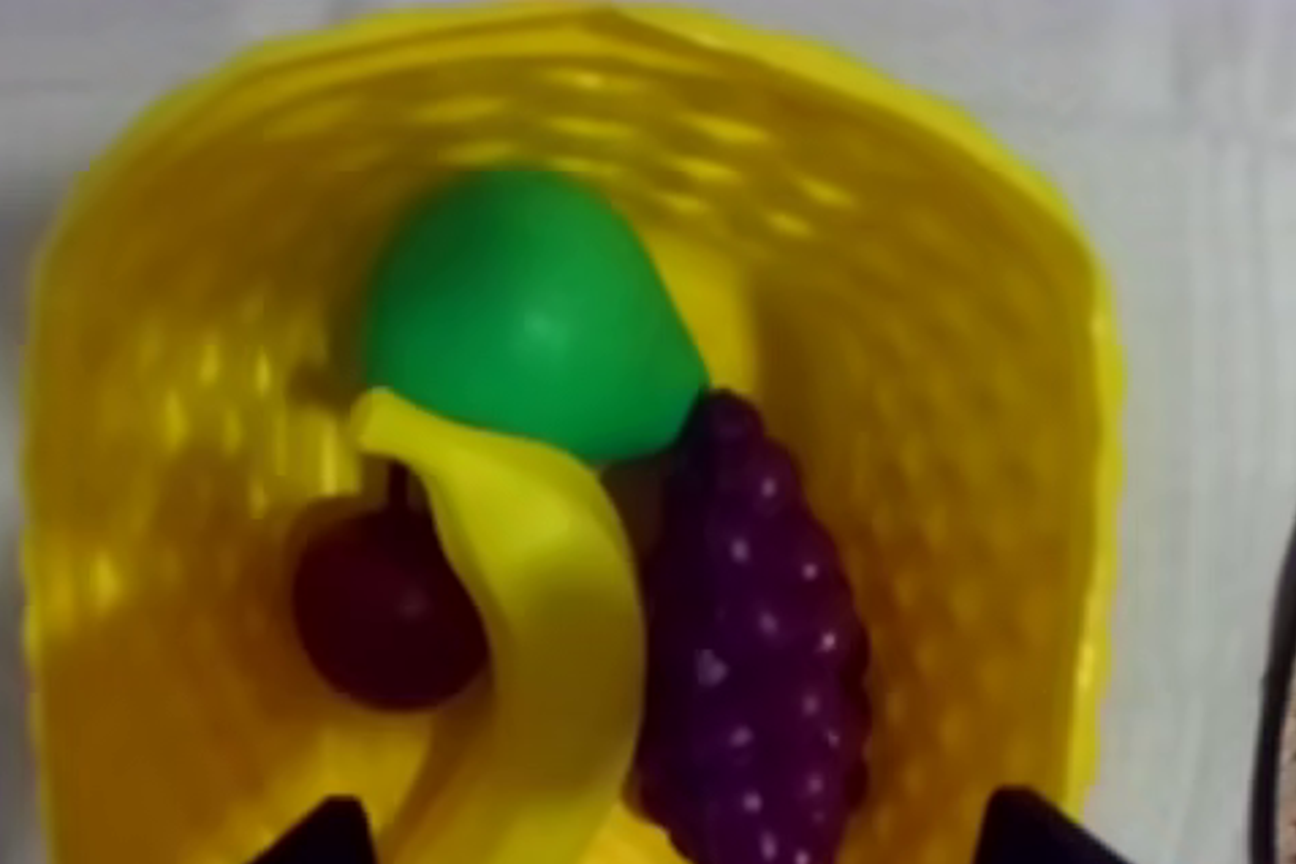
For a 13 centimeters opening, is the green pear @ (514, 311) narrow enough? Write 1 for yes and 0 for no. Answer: 1
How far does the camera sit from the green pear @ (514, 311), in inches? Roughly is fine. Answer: 8 inches
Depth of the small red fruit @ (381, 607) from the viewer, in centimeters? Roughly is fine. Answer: 23 centimeters
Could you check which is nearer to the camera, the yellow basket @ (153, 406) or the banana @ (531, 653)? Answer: the yellow basket
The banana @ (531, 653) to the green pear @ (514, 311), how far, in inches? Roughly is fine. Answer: 3 inches
